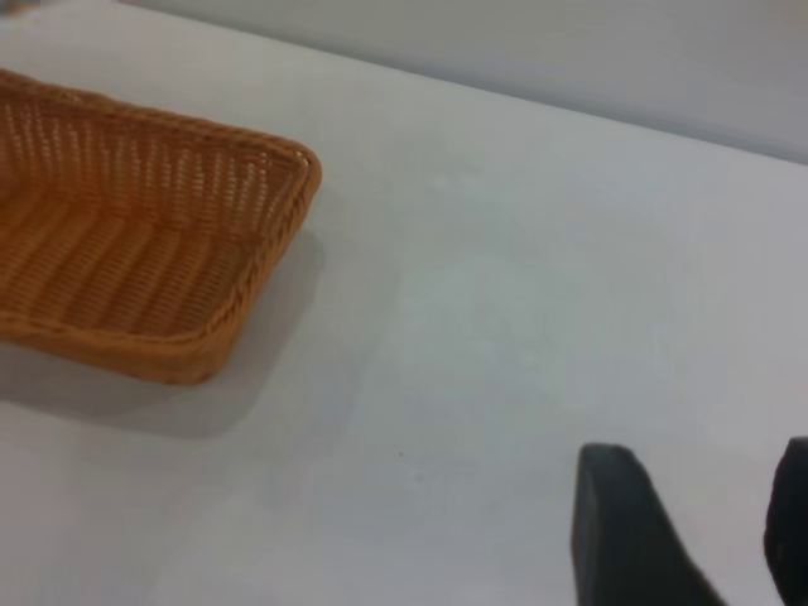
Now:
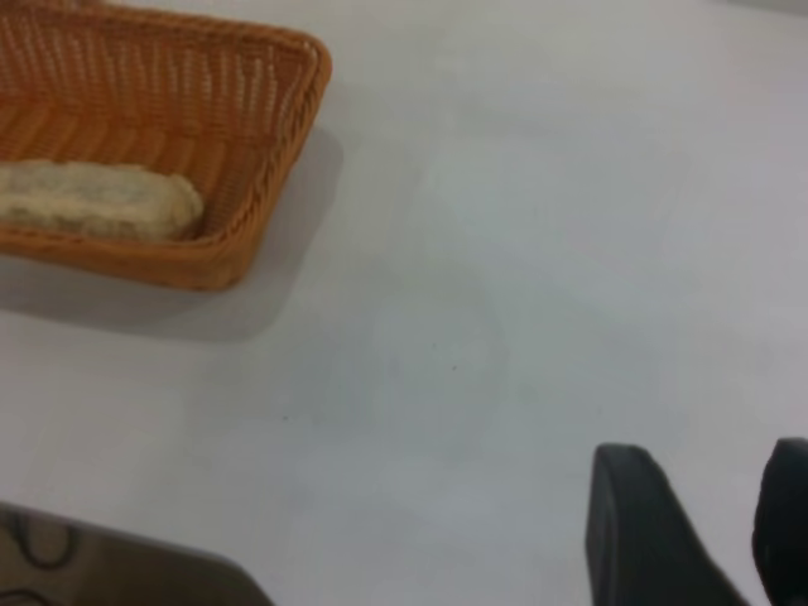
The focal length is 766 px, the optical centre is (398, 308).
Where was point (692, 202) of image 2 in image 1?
[659, 326]
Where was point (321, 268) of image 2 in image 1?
[296, 367]
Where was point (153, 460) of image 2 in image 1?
[108, 557]
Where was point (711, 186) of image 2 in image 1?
[677, 311]
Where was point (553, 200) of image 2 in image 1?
[526, 314]
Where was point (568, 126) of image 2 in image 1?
[543, 245]
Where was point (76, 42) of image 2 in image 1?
[75, 133]
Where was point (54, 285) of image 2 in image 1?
[26, 369]
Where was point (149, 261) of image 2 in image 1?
[127, 354]
